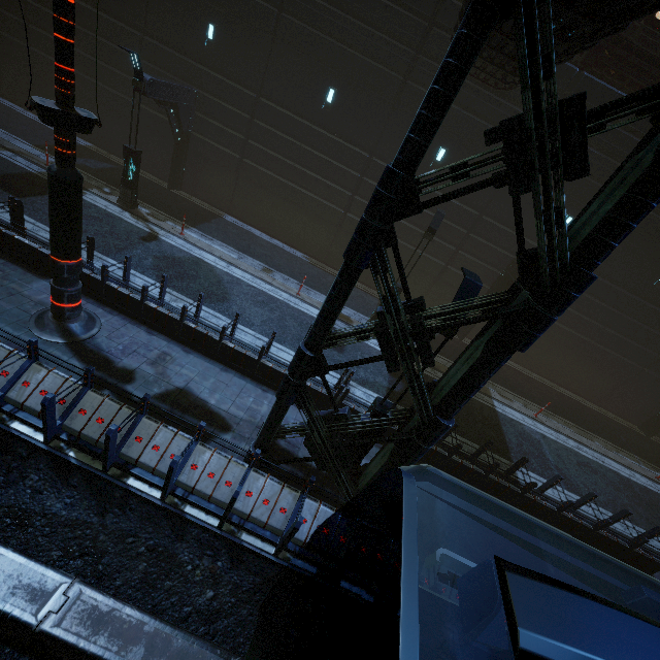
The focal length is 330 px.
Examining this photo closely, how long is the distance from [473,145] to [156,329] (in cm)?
1504

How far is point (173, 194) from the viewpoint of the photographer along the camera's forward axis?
17609mm

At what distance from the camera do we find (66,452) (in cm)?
621

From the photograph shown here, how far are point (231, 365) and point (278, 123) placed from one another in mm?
12608

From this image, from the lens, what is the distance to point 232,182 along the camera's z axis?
17.8 metres

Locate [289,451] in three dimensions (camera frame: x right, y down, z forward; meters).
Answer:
(-1.02, 3.04, 8.27)

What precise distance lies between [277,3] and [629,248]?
62.0 ft

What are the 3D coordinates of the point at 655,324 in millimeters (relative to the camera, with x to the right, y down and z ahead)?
(16206, -283, 16438)

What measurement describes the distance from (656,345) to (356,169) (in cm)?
1772

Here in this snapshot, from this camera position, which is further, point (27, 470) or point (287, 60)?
point (287, 60)

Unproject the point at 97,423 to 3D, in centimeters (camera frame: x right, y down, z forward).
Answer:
(-451, 181, 641)

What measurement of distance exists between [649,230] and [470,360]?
15847mm

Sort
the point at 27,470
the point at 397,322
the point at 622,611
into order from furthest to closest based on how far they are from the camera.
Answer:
the point at 27,470
the point at 397,322
the point at 622,611

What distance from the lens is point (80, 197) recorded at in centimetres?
675

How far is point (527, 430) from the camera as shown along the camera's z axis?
13.8 meters

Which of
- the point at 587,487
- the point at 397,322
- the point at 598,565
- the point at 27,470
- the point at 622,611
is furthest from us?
the point at 587,487

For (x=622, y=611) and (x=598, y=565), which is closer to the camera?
(x=622, y=611)

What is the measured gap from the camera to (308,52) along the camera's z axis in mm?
14289

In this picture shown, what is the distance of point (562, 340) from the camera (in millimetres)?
17828

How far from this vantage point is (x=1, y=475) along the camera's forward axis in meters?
6.09

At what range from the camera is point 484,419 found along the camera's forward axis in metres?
13.1

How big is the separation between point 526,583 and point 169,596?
638cm

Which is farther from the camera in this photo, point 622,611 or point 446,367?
point 446,367
